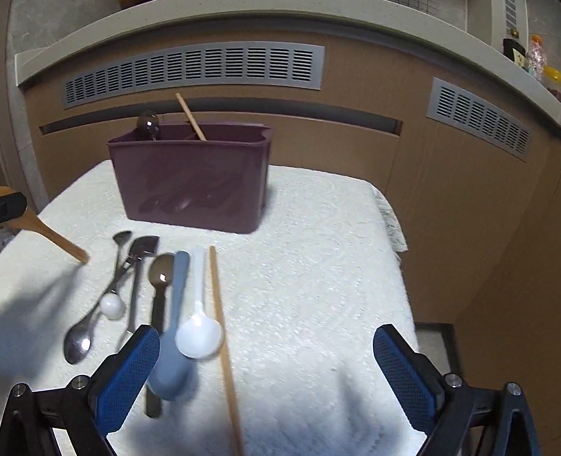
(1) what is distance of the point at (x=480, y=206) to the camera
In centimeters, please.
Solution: 43.7 centimeters
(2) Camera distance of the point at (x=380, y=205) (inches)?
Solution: 17.6 inches
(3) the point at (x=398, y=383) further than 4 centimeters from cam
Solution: yes
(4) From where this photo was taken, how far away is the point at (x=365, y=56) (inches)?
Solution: 13.0 inches
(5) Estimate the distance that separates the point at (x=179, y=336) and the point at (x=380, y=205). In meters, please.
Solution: 0.401 meters
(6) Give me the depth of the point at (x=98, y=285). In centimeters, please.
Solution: 19.7 centimeters
